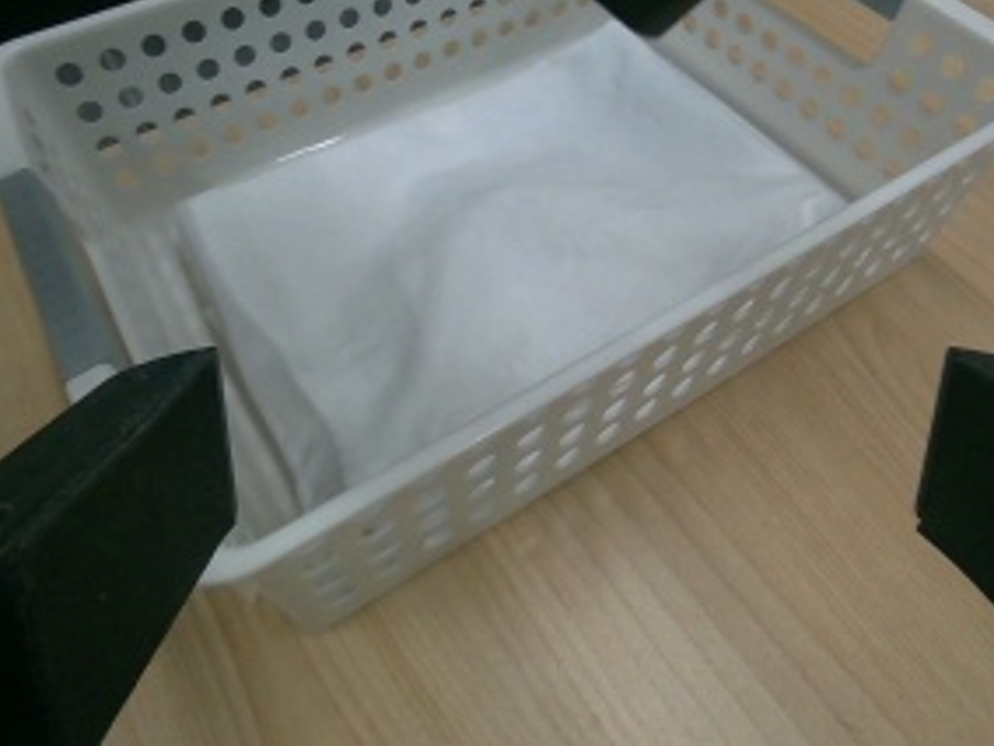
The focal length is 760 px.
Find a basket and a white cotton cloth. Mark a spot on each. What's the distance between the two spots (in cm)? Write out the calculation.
Basket: at (162, 96), depth ≈ 28.4 cm
White cotton cloth: at (432, 260), depth ≈ 29.0 cm
Difference across the image ≈ 11.8 cm
Depth difference = 29.0 − 28.4 = 0.6 cm
Distance = √(difference across the image² + depth difference²) = √(11.8² + 0.6²) = 11.8 cm
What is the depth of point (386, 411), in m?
0.252
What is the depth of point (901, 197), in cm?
20.9
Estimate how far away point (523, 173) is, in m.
0.317
